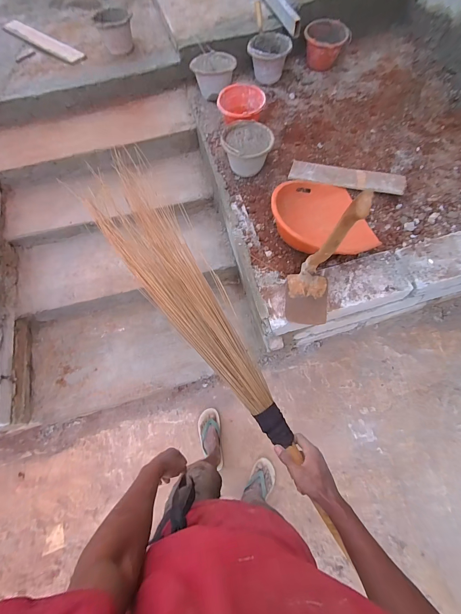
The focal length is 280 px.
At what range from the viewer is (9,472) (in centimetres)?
154.0

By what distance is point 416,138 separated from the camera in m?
1.597

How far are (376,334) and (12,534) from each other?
2110 mm

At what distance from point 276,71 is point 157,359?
191.0 cm

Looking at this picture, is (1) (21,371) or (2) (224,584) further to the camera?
(1) (21,371)

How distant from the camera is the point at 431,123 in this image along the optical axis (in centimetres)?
163.0

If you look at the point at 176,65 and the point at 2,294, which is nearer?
the point at 2,294

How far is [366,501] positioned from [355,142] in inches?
70.79

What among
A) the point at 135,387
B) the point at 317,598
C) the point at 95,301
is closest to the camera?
the point at 317,598

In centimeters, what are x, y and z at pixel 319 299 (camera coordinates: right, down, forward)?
(36.5, -3.0, 116.5)

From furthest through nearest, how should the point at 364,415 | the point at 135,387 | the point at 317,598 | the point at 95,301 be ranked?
the point at 95,301
the point at 135,387
the point at 364,415
the point at 317,598

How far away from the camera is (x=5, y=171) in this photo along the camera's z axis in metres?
1.634

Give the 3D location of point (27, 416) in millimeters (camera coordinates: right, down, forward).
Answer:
(-1003, 543, 1402)

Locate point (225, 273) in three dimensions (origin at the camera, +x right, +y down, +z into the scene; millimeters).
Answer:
(-31, -194, 1618)

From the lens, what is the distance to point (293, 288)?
1.191 meters

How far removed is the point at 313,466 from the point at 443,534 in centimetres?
109.4

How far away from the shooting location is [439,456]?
1.245m

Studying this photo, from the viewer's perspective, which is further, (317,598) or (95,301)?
(95,301)

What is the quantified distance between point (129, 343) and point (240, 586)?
4.627 ft

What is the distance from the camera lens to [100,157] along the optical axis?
4.756 ft

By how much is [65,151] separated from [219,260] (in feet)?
3.755

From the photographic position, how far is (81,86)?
1.760 meters

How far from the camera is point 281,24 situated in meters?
1.737
